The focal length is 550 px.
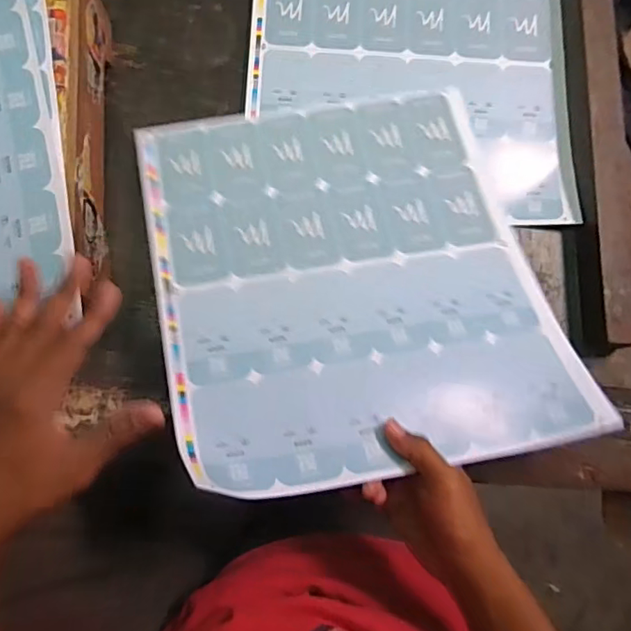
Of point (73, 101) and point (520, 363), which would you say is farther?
point (520, 363)

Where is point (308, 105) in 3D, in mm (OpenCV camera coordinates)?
(-8, -233, 603)

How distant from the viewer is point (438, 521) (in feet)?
1.43

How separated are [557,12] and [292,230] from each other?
0.42 m

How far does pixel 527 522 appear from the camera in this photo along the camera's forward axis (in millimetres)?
1332

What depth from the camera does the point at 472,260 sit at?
558mm

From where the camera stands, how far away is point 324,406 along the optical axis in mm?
464

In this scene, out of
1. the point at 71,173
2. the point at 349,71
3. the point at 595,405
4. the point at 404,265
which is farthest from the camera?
the point at 349,71

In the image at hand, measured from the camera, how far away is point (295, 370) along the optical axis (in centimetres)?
47.6

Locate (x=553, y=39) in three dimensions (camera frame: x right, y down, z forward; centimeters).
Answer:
(27.4, -32.1, 65.3)

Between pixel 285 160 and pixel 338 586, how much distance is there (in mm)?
413

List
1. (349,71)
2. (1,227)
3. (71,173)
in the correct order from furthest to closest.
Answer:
(349,71), (71,173), (1,227)

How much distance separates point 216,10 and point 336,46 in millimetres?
146

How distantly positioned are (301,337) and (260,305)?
49mm

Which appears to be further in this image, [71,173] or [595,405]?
[595,405]

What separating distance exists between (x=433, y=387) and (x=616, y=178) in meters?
0.30

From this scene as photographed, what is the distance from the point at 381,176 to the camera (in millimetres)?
582

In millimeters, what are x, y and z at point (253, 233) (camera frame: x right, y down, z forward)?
(-61, -81, 536)

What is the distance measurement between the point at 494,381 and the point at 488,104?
32.5 cm

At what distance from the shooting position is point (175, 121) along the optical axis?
1.897 ft

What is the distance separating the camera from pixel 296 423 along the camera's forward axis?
45.3cm

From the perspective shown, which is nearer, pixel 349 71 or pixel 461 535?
pixel 461 535

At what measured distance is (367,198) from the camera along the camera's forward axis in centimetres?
57.2
